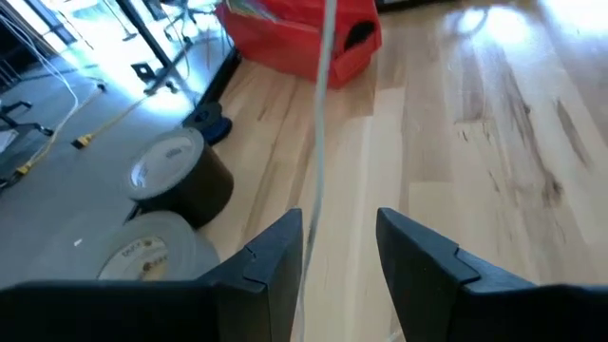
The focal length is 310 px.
**In this picture, how far from the camera is the grey tape roll at pixel [150, 250], in meters? Number only.**
0.335

**Let's figure out how wide the spool at pixel [178, 177] is. Use meters. Number only.**
0.101

**What distance is there between the red bin at pixel [279, 43] and the spool at pixel [178, 177], in meters? Number only.**
0.272

**the spool at pixel [178, 177] vs the red bin, which is further away**
red bin

